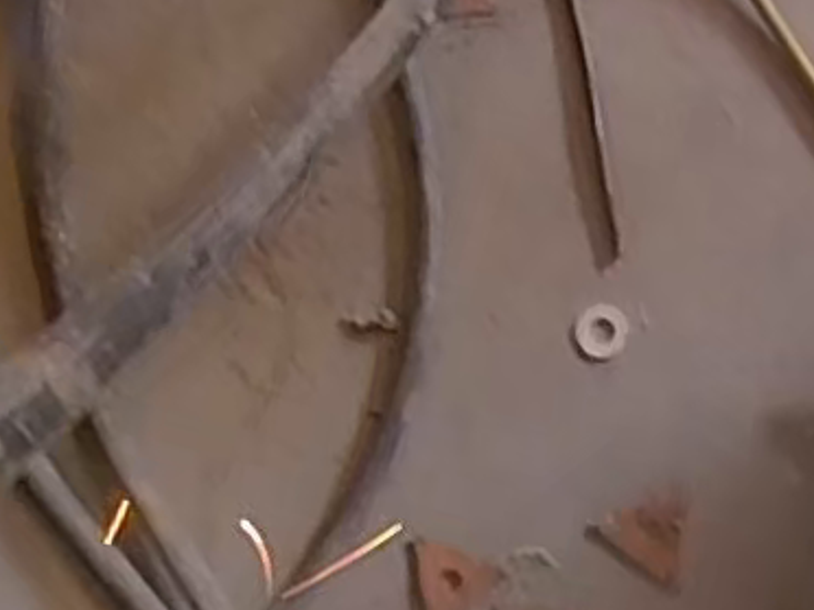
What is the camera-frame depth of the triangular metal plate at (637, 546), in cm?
55.9
